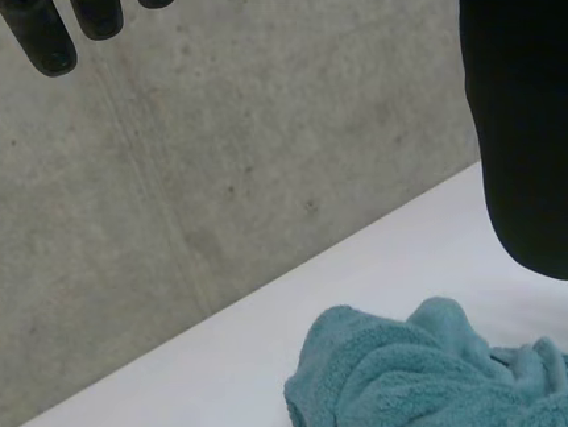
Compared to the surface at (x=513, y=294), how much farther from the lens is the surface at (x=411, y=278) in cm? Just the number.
10.5
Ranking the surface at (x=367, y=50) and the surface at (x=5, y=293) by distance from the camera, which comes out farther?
surface at (x=367, y=50)
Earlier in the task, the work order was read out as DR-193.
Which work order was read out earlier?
DR-193
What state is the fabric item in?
It is bunched up and crumpled.
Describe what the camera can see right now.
A teal, fluffy towel lies in a heap on a plain white surface. Beyond the white surface's edge is a grey, concrete-like surface with faint marks. Black parts, likely the gripper's, show at the top left and along the right side.
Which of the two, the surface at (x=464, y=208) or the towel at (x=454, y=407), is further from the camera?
surface at (x=464, y=208)
